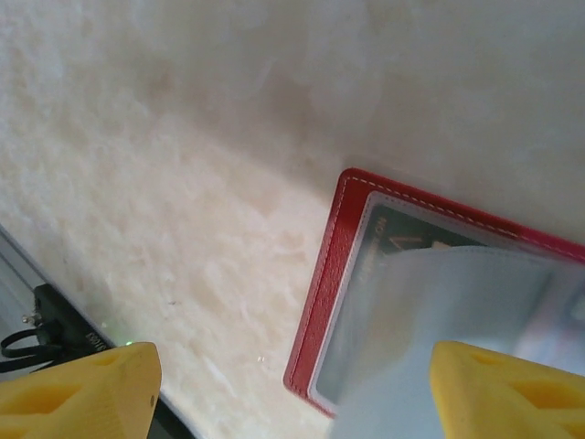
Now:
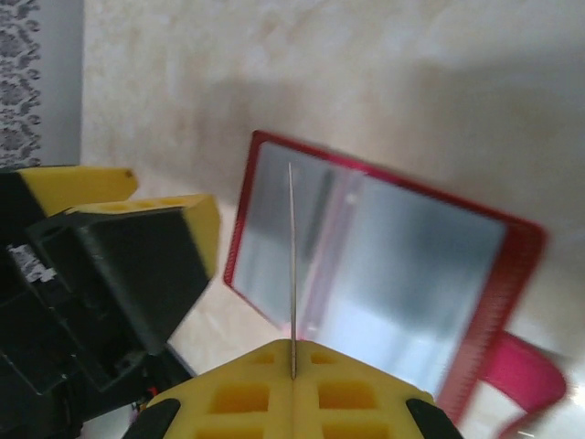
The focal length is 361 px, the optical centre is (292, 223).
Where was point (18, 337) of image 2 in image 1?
out of view
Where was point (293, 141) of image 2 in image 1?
[406, 181]
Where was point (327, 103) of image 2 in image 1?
[497, 141]
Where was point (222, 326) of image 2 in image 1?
[231, 381]
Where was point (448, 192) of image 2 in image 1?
out of view
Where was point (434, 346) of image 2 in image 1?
out of view
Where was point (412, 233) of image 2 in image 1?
out of view
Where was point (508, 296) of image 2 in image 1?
out of view
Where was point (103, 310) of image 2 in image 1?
out of view
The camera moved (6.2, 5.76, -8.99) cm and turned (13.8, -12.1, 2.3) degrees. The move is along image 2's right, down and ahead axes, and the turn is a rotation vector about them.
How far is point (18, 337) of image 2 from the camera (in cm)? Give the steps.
In image 1: out of view, so can't triangulate
Estimated depth ≈ 12.5 cm
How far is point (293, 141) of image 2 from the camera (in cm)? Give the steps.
In image 1: (406, 181)
Lens distortion: small
Without the rotation = (406, 181) rotated by (-13.8, 12.1, -2.3) degrees = (497, 262)
Parallax in x = 497 - 293 = 204 px
Pixels from centre = 497 - 292 = 205 px
Depth = (focal length × move right - pixels from centre × move ahead) / parallax = (361 × 6.2 - 205 × (-8.99)) / 204 = (2238.2 - (-1842.95)) / 204 = 4081.15 / 204 = 20.0 cm
